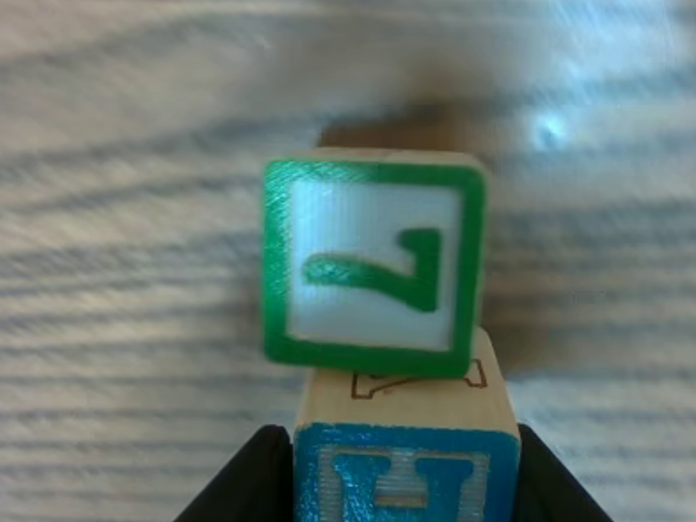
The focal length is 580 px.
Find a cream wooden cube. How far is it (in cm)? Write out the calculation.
Location: (407, 441)
Edge pixels: (297, 451), (519, 451)
Apparent span = 519 − 297 = 222 px
Physical span ≈ 2.8 cm
Depth = focal length × physical span ÷ apparent span = 580 × 2.8 ÷ 222 = 7.3 cm
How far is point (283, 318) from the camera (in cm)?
8.1
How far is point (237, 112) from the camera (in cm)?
10.6
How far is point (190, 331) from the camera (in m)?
0.116
